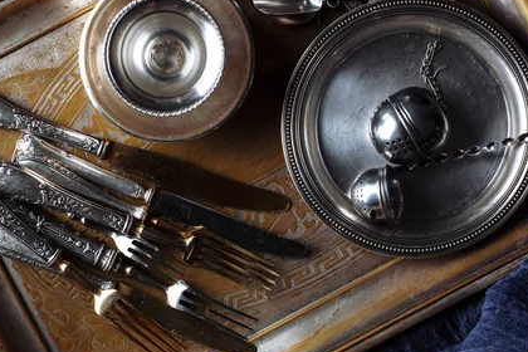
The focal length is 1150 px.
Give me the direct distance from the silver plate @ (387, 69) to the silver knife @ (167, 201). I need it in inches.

6.8

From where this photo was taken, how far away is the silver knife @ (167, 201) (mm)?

772

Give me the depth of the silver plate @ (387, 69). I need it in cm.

77.4

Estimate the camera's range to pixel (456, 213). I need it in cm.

77.4

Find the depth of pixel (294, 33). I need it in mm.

778

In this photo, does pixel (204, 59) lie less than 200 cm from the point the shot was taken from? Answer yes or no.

yes

